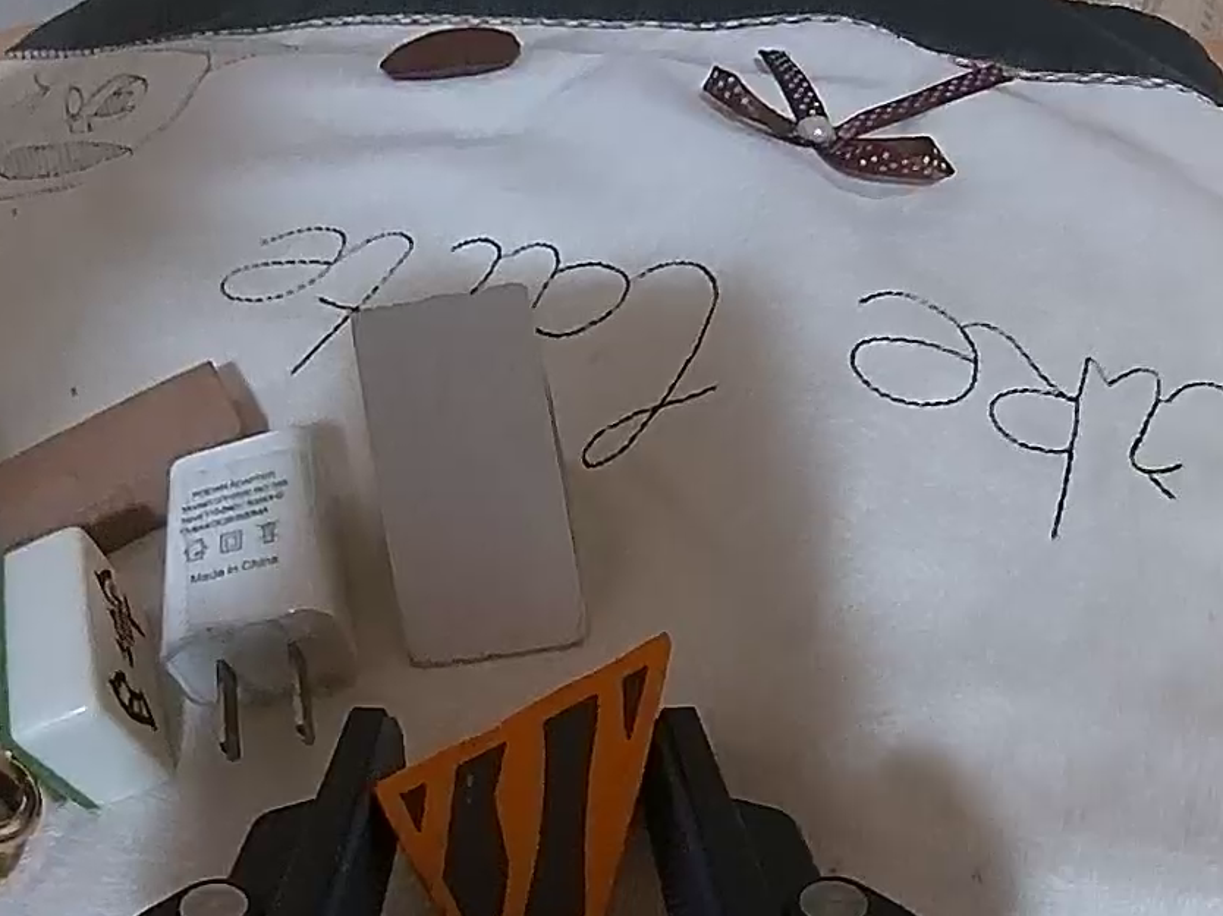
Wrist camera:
Suppose something hits the white adapter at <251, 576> on the side opposite the orange striped triangle. Does the white adapter move left or right in the image?
Answer:
Right
With the camera turning leftward, would whatever is at the centre of the current view leave the shot later or earlier than the white adapter?
Answer:
Earlier
Reading the picture as a north-up map, is the white adapter further north than the grey card at <455, 397>?
Answer:
No
With pixel rows counted downward from the top edge, which has the larger row number, the white adapter or the orange striped triangle?
Answer:
The orange striped triangle
In top-left-origin pixel coordinates, would checking whether the y of the orange striped triangle is below the y of the grey card at <455, 397> numerically return true?
Answer:
No
Does the left side of the frame lie nearer to the white cloth at <1140, 682> than the right side does?
Answer:
No
